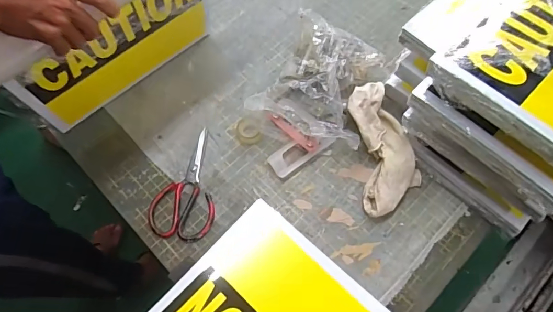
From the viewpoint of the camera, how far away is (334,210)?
68.9 centimetres

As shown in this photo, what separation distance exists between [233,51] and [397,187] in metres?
0.456

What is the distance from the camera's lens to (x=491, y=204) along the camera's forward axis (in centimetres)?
64.1

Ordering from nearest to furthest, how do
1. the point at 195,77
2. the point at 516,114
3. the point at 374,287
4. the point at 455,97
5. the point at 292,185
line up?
the point at 516,114 < the point at 455,97 < the point at 374,287 < the point at 292,185 < the point at 195,77

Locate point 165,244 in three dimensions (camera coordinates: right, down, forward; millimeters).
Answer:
(-186, 148, 681)

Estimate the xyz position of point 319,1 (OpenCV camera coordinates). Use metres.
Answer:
(0.099, -0.351, 0.915)

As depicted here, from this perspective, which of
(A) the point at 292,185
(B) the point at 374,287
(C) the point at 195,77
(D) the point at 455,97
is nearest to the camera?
(D) the point at 455,97

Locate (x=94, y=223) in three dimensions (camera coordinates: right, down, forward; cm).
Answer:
(-71.0, 26.4, 160.2)

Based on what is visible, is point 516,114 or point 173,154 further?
point 173,154

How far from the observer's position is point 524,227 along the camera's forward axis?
631 mm

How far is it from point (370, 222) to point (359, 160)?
117 mm

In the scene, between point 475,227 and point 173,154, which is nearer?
point 475,227

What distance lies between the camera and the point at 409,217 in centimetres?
67.7

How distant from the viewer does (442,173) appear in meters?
0.684

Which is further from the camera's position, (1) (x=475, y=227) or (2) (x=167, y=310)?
(1) (x=475, y=227)

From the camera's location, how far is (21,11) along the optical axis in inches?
18.36

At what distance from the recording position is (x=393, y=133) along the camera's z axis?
712 millimetres

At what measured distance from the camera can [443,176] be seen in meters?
0.686

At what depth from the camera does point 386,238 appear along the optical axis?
0.666m

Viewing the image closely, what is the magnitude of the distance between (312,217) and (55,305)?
1.123 metres

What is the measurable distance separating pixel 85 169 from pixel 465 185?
681 mm

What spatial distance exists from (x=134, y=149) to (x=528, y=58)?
2.170 ft

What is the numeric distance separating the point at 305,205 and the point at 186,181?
216 mm
